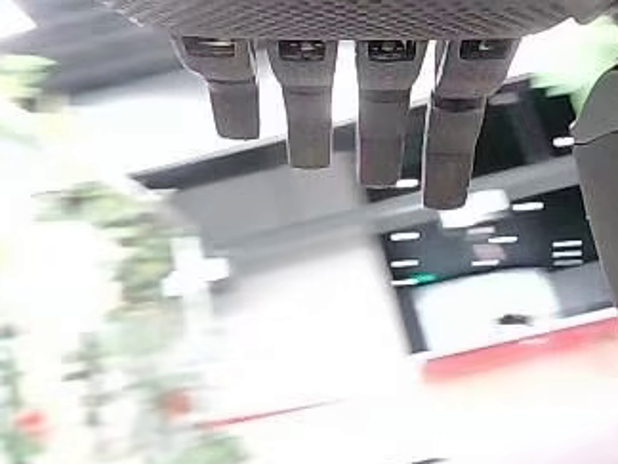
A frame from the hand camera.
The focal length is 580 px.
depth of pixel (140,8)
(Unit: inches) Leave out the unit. 3.2
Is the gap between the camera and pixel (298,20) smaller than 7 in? yes
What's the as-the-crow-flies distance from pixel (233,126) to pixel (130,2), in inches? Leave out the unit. 3.7
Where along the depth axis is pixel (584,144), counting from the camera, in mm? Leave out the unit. 106
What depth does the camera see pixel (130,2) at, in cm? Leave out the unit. 7.7
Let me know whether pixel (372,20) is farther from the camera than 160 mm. no
